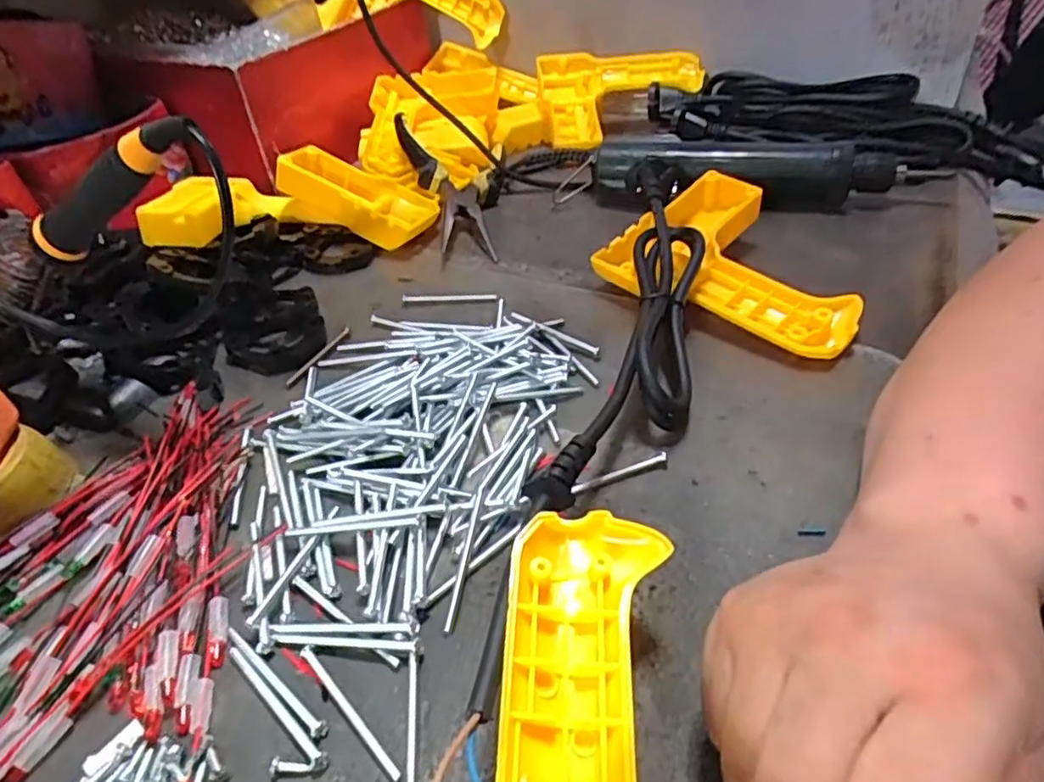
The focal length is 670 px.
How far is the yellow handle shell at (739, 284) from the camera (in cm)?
41.3
